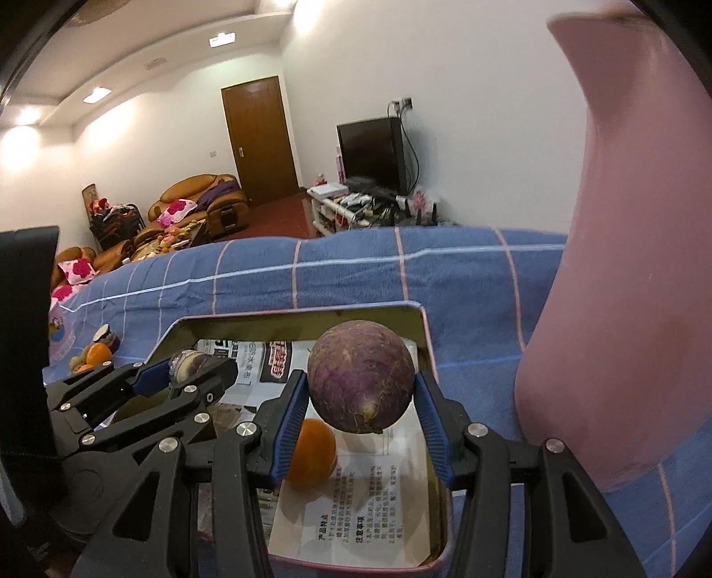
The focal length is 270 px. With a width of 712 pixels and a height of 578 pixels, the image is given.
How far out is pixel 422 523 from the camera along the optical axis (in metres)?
0.099

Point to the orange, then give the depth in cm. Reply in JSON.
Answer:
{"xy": [311, 451], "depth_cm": 11.8}

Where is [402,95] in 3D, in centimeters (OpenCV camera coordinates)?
(24.2, -117.7, 117.9)

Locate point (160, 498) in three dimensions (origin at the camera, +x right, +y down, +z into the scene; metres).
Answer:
(-0.047, 0.046, 0.040)

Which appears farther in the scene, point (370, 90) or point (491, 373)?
point (370, 90)

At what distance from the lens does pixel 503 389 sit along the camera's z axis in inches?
6.34

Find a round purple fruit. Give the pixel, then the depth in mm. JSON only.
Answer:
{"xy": [361, 375], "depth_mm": 96}

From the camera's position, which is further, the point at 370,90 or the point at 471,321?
the point at 370,90

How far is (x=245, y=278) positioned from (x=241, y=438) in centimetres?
19.4

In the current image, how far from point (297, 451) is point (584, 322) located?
0.145m

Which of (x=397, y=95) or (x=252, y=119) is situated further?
(x=252, y=119)

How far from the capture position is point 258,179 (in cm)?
372.9

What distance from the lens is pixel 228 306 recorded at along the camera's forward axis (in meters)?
0.236

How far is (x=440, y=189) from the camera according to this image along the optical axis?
1261 mm

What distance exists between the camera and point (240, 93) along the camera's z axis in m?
2.872

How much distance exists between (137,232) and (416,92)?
391.2cm

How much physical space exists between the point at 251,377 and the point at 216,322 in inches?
2.08

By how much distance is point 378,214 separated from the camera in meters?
1.363

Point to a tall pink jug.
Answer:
[623, 266]

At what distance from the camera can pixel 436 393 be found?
3.64 inches
